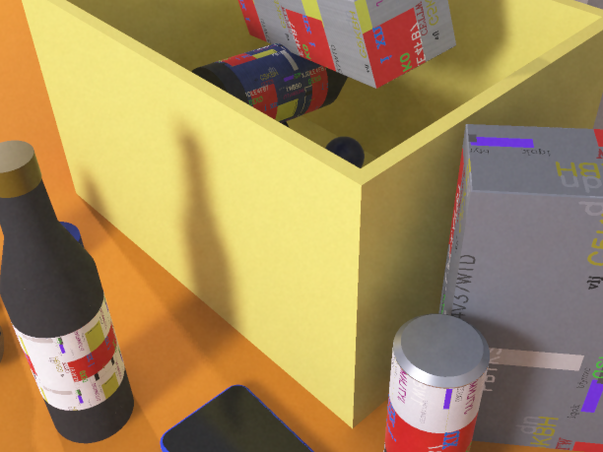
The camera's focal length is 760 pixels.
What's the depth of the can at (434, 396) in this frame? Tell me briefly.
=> About 41.3 centimetres from the camera.
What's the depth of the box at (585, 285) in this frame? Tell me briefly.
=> About 42.1 centimetres from the camera.
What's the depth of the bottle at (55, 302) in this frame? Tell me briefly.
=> About 44.3 centimetres from the camera.
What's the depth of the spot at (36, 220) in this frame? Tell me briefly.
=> About 41.9 centimetres from the camera.
